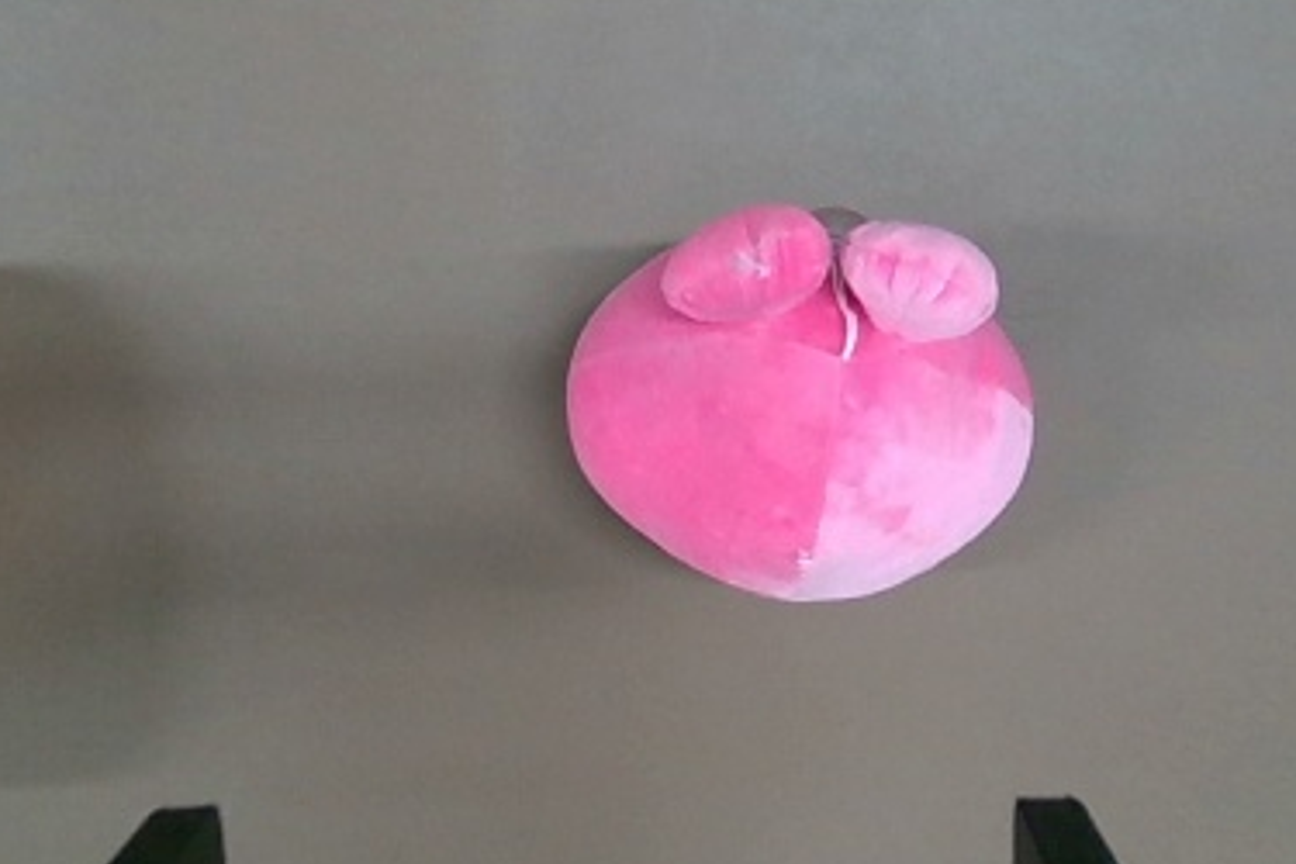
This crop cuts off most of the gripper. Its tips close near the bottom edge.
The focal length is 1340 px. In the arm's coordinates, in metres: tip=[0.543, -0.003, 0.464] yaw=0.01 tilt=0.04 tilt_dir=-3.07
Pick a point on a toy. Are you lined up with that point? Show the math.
Toy: pixel (806, 426)
Spot straight below the gripper: (705, 398)
Offset right in the picture ≈ 0.036 m
Offset up in the picture ≈ -0.008 m
Picture right, in the arm's axes = (cos(yaw), sin(yaw)) = (cos(0.01), sin(0.01)) = (1.000, 0.010)
Picture up, in the arm's axes = (-sin(yaw), cos(yaw)) = (-0.010, 1.000)
Move = offset right × picture right + offset up × picture up = 0.036 × (1.000, 0.010) + (-0.008) × (-0.010, 1.000) = (0.036, -0.008) m
Target = tip + move = (0.543, -0.003) + (0.036, -0.008) = (0.579, -0.011) m
Distance to move = √(0.036² + (-0.008)²) = 0.037 m
Lined up (within 0.02 m)? 0.037 ≥ 0.02, so no
